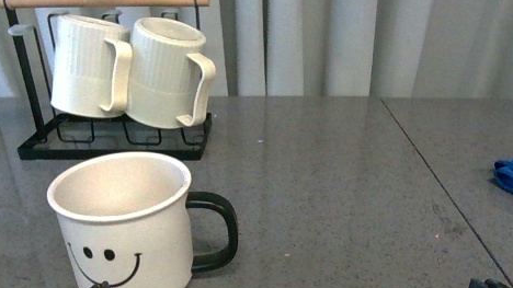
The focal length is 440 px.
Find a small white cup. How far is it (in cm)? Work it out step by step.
Pixel: (93, 50)
Edges: (86, 117), (96, 19)
Span in pixels = √((96 - 86)² + (117 - 19)²) = 99 px
Actual span ≈ 10.4 cm
Depth = focal length × actual span / span in pixels = 440 × 10.4 / 99 = 46.2 cm
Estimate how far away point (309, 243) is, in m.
0.38
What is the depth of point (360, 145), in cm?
56.2
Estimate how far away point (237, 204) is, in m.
0.44
